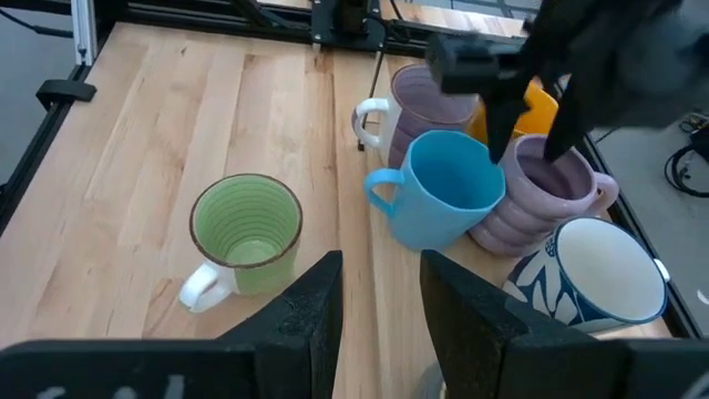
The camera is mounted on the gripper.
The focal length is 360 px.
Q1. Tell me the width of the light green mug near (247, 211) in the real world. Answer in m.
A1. Probably around 0.079 m.

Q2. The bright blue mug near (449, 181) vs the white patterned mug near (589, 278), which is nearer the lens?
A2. The closer one is the white patterned mug.

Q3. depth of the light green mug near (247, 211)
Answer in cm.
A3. 33.6 cm.

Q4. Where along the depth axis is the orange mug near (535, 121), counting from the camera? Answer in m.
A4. Estimated at 0.387 m.

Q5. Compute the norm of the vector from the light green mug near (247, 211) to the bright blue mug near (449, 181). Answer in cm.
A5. Straight line: 19.5 cm.

